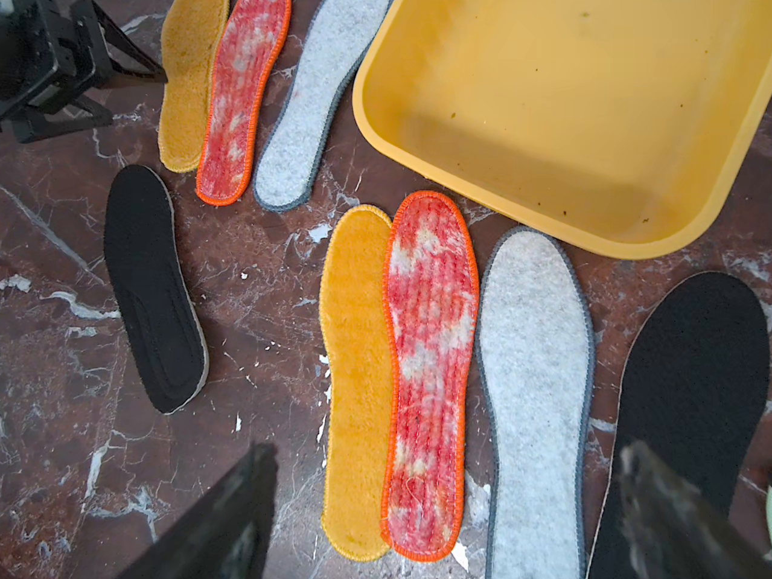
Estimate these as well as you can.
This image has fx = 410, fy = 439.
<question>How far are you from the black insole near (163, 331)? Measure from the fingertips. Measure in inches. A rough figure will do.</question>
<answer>The gap from the gripper tips to the black insole near (163, 331) is around 14 inches.</answer>
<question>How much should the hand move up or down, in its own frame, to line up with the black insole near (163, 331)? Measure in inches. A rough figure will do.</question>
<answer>The up/down move of the end effector in its own frame that lines it up with the black insole near (163, 331) is 6 inches down.</answer>
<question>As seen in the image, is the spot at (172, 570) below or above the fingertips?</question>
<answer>The spot at (172, 570) appears below the fingertips in the image.</answer>
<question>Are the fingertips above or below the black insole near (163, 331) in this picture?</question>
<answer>The fingertips appear below the black insole near (163, 331) in the picture.</answer>
